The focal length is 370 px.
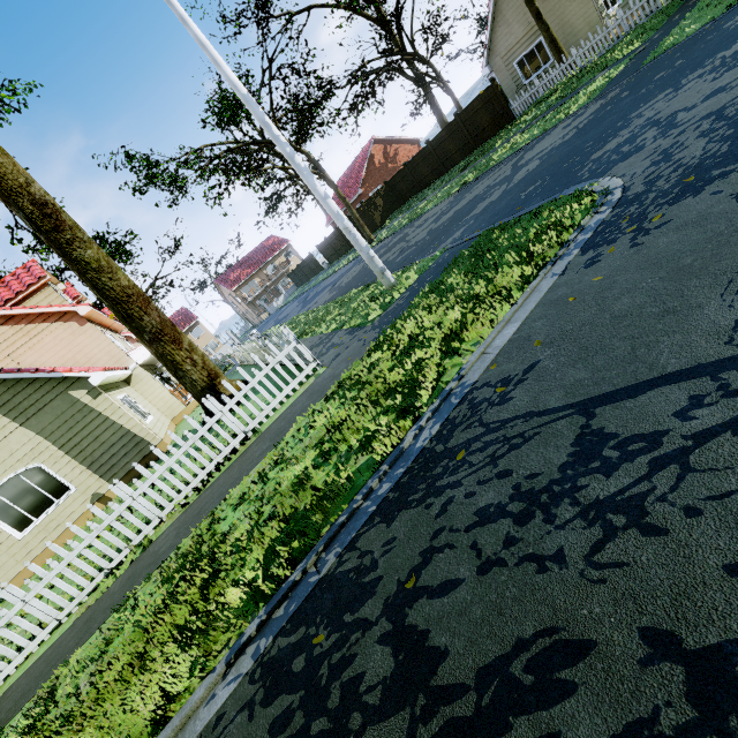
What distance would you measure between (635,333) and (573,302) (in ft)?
2.93

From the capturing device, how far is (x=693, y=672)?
4.03 feet

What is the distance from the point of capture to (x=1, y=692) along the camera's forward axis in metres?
5.43

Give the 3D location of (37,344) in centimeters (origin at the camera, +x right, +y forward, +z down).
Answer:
(-1389, 1546, -104)

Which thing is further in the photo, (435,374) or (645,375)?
(435,374)

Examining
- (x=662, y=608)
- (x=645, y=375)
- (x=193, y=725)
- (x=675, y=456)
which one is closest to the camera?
(x=662, y=608)

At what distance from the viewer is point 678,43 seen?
873 centimetres

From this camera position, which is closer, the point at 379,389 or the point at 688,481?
the point at 688,481

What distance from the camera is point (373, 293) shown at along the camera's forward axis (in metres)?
10.2

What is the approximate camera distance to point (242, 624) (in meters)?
3.07

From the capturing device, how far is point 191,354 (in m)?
10.6

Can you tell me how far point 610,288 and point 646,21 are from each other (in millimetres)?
18711

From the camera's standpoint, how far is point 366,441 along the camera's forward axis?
395 cm

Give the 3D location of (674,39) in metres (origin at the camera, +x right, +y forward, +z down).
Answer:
(7.47, 9.04, -8.06)

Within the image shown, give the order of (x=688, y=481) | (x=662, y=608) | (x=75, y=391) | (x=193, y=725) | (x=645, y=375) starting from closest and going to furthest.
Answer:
(x=662, y=608), (x=688, y=481), (x=645, y=375), (x=193, y=725), (x=75, y=391)

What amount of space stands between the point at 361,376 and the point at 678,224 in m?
3.96

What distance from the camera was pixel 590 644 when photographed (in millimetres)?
1463

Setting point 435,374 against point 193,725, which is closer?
point 193,725

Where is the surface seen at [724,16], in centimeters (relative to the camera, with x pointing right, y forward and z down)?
(748, 776, -741)

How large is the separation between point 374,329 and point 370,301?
215 cm

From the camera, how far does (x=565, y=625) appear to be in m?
1.56

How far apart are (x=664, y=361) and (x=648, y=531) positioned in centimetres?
113

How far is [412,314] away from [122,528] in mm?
6115
